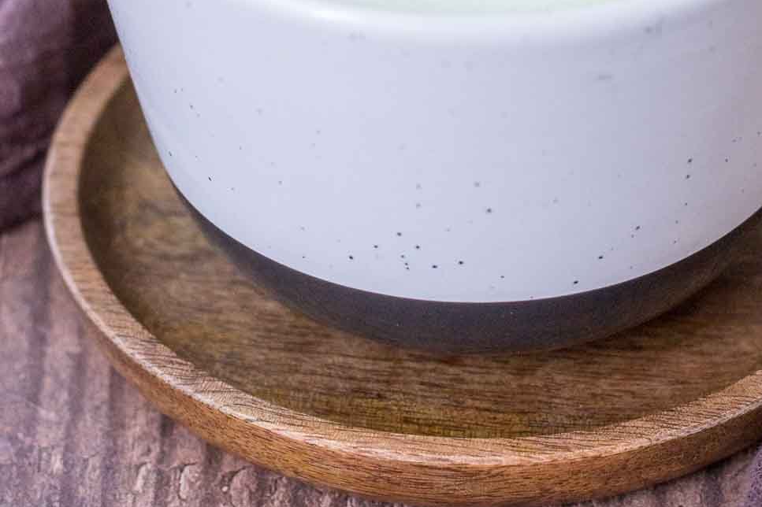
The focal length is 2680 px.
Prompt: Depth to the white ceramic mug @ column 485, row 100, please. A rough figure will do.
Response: 36 cm.

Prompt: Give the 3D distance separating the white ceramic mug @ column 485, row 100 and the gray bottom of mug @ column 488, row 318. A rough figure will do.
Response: 5 cm.

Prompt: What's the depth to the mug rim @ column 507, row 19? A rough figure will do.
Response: 36 cm.

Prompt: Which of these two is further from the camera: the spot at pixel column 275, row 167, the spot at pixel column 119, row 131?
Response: The spot at pixel column 119, row 131.

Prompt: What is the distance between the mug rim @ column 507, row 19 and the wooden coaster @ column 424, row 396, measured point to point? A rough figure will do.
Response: 8 cm.

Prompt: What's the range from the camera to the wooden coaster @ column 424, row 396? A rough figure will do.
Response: 40 cm.

